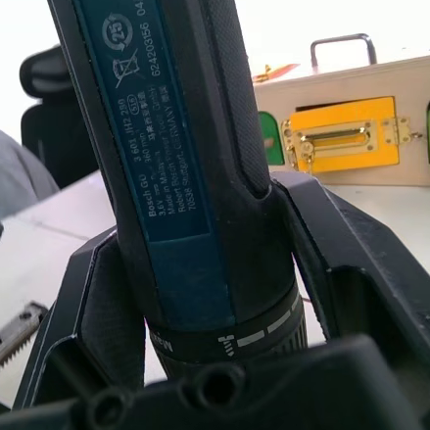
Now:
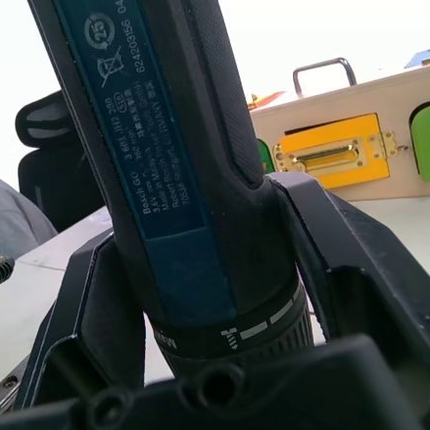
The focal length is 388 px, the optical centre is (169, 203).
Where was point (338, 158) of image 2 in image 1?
[348, 140]
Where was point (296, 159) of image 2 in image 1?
[304, 137]
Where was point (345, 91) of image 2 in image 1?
[363, 70]
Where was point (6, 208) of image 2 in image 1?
[7, 162]
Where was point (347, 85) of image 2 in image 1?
[366, 64]
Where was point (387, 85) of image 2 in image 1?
[409, 68]
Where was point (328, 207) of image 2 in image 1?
on the gripper
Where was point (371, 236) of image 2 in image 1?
on the gripper
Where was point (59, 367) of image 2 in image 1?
on the gripper
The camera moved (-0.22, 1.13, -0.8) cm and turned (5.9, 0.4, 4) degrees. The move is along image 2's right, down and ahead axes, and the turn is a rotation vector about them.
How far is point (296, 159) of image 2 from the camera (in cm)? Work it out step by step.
Same point in image 1: (304, 137)
Lens distortion: small
Corrected for the turn = (304, 137) rotated by (-5.9, -0.4, -4) degrees = (296, 169)
Shift in y = 169 − 159 = 10 px
Pixels from centre = 169 − 203 = -34 px
Depth = (focal length × move down − pixels from centre × move ahead) ÷ shift = (388 × 1.13 − (-34) × (-0.8)) ÷ 10 = (438.44 − 27.2) ÷ 10 = 411.24 ÷ 10 = 41.1 cm
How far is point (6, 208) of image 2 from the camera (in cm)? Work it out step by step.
Same point in image 1: (7, 162)
Lens distortion: small
Corrected for the turn = (7, 162) rotated by (-5.9, -0.4, -4) degrees = (3, 213)
Shift in y = 213 − 208 = 5 px, too small to triangulate
Depth by eye ≈ 91.0 cm
